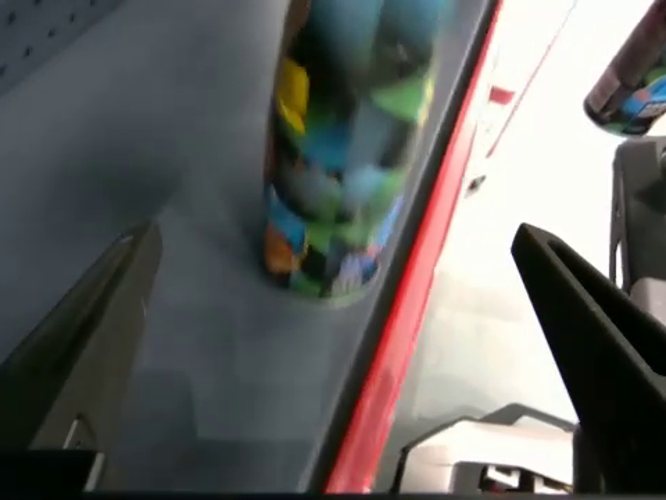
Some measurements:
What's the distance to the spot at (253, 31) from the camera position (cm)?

37.9

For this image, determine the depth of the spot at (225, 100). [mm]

324

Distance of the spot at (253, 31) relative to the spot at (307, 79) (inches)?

10.6

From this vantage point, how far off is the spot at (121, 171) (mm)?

277

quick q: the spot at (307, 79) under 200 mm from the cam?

Yes

